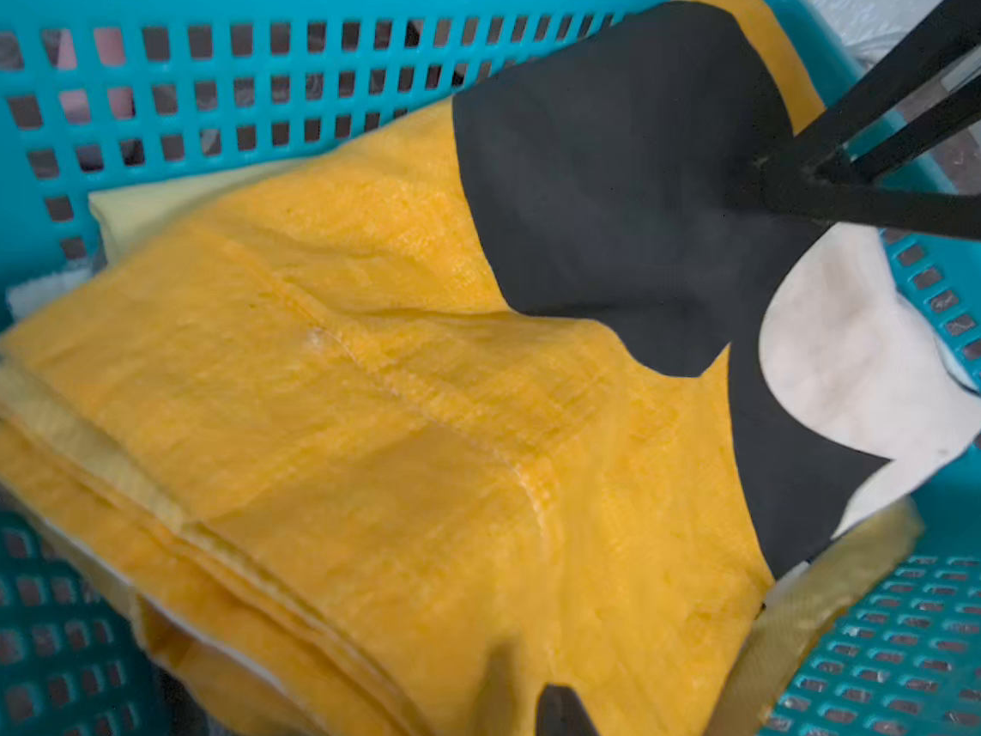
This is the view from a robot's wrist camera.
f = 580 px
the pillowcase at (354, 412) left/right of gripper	left
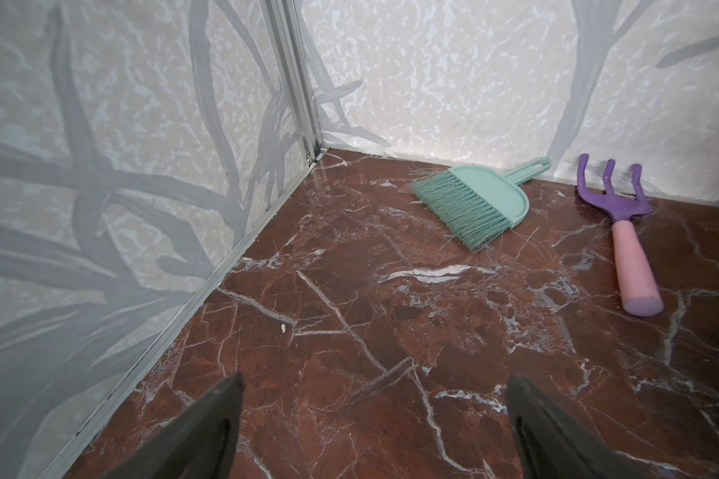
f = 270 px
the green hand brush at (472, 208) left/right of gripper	right
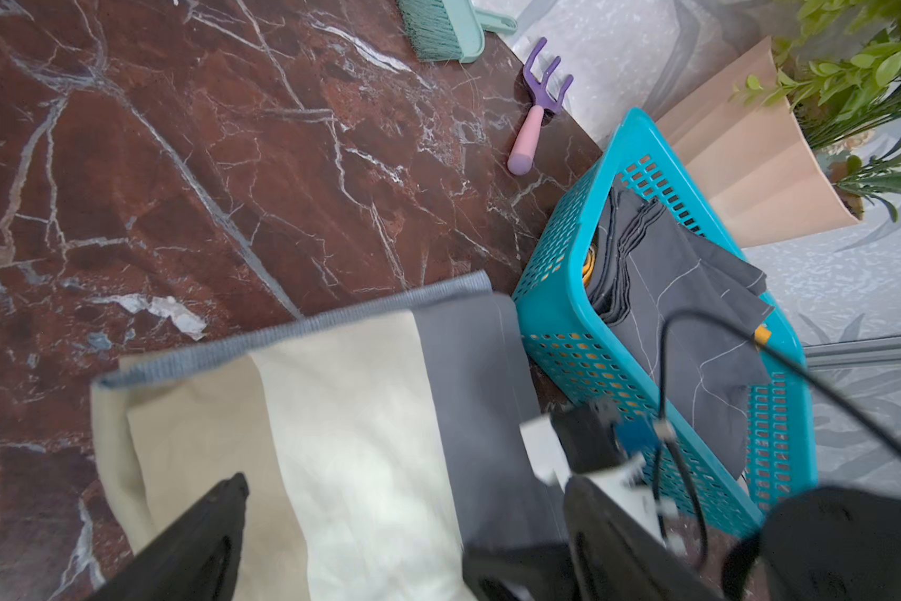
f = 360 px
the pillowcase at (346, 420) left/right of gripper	left
